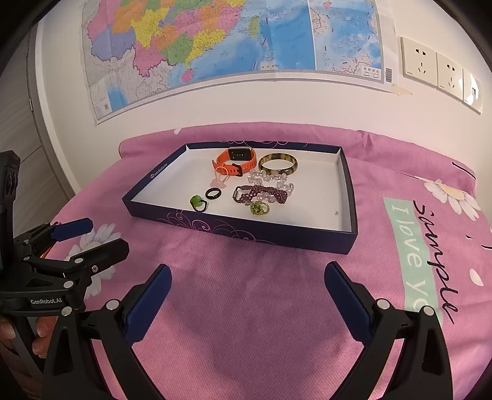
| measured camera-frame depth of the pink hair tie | 26.8 centimeters |
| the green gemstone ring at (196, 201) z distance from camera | 23.8 centimeters |
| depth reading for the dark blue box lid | 15.7 centimeters |
